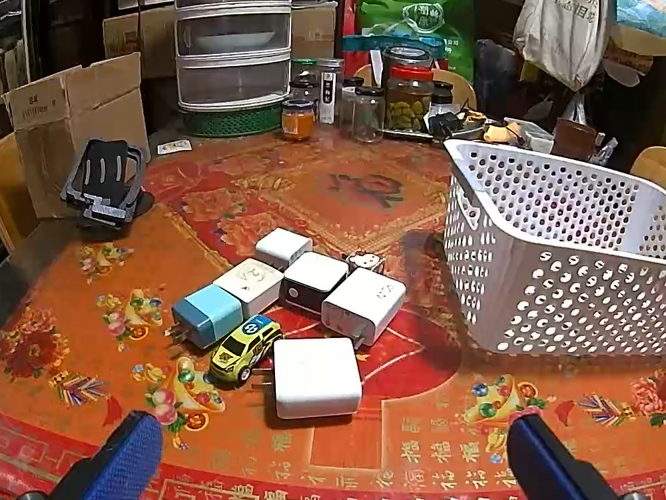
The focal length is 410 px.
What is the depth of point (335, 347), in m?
0.29
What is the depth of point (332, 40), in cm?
105.3
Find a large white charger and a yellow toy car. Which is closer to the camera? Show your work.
Large white charger: pixel (316, 378), depth ≈ 26.5 cm
Yellow toy car: pixel (244, 348), depth ≈ 29.6 cm
Compare the depths: 26.5 < 29.6
Closer: large white charger
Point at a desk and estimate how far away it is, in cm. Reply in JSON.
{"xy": [481, 477], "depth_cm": 24.6}
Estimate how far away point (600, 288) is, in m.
0.26
